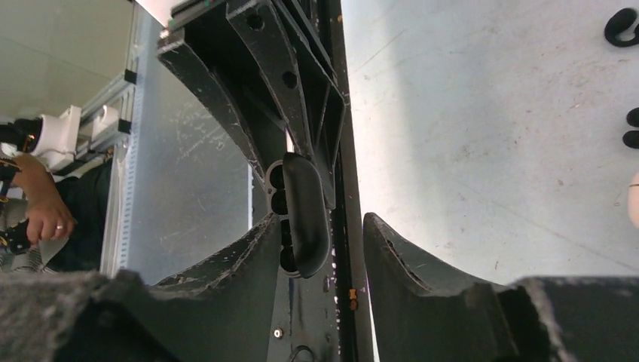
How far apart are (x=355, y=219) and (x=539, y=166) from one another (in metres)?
0.167

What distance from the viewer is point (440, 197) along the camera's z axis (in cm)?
28.3

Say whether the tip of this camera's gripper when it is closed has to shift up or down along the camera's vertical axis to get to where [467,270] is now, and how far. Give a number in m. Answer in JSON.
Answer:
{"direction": "down", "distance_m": 0.054}

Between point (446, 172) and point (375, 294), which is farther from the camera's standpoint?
point (446, 172)

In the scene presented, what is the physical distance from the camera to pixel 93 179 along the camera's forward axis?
0.827m

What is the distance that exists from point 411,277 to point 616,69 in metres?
0.260

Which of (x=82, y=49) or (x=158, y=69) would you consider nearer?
(x=158, y=69)

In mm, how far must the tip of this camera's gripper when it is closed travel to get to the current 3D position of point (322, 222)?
12

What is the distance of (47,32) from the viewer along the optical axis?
1269 mm

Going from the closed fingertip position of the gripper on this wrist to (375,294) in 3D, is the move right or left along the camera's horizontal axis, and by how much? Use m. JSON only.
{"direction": "right", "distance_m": 0.020}

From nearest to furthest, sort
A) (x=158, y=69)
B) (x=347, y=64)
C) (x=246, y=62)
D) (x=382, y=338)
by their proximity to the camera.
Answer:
(x=382, y=338) < (x=246, y=62) < (x=347, y=64) < (x=158, y=69)

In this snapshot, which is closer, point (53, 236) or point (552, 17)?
point (552, 17)

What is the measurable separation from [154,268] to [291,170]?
477 mm

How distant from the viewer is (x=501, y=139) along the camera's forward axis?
26.2 cm

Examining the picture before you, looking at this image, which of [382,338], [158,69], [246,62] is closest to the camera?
[382,338]

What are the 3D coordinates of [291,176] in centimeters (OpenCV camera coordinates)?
(-1.6, -0.3, 16.7)

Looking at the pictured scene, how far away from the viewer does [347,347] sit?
0.313 meters

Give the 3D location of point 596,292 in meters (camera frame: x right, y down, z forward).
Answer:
(0.028, 0.011, 0.033)

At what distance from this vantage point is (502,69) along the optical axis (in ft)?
0.890

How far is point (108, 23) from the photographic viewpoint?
1.315 meters

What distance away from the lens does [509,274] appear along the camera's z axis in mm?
242

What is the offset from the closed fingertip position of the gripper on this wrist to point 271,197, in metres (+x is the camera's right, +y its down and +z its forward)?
(-0.028, -0.008, 0.037)

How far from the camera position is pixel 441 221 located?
0.279 m

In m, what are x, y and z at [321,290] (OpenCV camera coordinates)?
(-0.001, 0.113, 0.334)

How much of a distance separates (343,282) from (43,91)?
5.782ft

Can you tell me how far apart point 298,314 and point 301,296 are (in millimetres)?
19

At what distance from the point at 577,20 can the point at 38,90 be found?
6.225 ft
